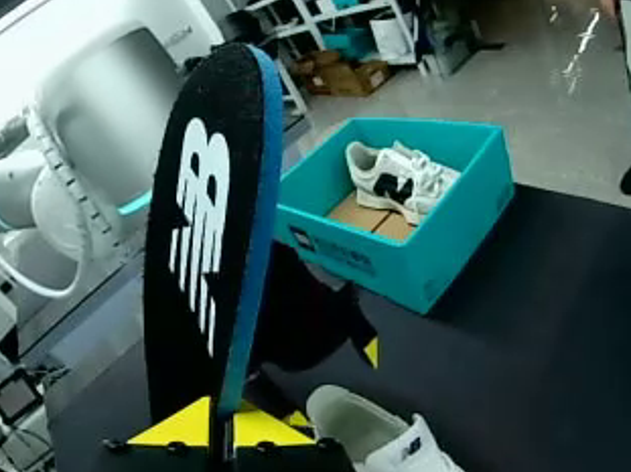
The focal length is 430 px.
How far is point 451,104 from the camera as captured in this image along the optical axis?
2.77 m

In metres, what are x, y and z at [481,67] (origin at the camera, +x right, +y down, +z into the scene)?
(1.362, -1.293, 3.006)

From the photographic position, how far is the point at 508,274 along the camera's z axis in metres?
0.60

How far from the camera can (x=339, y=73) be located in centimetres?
359.6

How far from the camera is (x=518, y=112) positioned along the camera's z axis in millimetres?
2341

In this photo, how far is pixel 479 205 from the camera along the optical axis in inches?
24.98

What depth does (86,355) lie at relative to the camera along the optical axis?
90.8 cm

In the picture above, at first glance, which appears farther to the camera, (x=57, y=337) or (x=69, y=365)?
(x=57, y=337)

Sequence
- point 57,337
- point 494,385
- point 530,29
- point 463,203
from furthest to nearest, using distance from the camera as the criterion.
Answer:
point 530,29, point 57,337, point 463,203, point 494,385

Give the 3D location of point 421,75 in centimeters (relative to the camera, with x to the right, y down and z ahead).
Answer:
(93.4, -132.7, 335.8)

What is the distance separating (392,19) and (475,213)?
126.70 inches

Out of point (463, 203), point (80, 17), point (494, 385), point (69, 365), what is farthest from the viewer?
point (80, 17)

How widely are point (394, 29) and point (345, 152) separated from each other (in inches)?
112.72

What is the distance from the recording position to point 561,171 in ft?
5.99

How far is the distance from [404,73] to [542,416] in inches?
139.67

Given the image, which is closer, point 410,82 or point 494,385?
point 494,385

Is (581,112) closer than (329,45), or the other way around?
(581,112)

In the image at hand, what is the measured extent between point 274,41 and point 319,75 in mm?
527

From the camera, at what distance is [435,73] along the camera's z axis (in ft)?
10.57

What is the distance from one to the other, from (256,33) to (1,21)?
2776mm

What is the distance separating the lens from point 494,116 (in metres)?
2.42

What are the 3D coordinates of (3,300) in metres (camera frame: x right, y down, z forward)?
(-1.983, 0.425, 2.183)

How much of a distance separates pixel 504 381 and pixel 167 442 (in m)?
0.49
